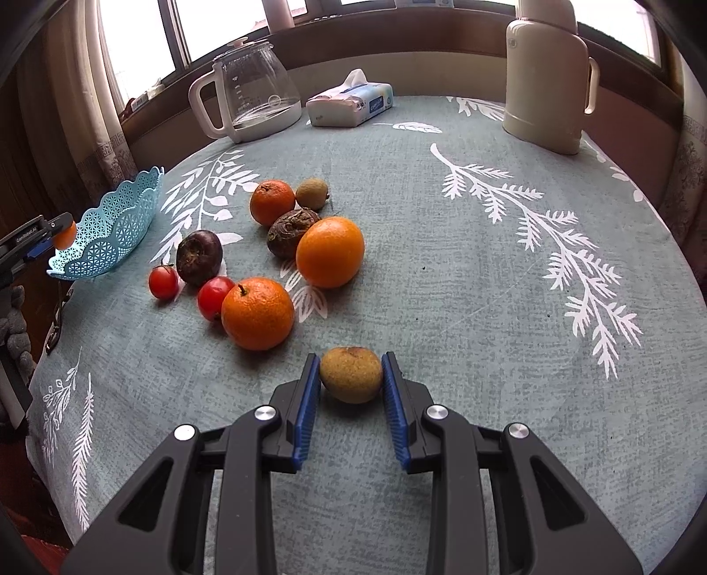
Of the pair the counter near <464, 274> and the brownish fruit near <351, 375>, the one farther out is the counter.
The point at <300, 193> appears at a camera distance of 0.210 metres.
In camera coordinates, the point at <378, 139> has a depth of 0.289 metres.
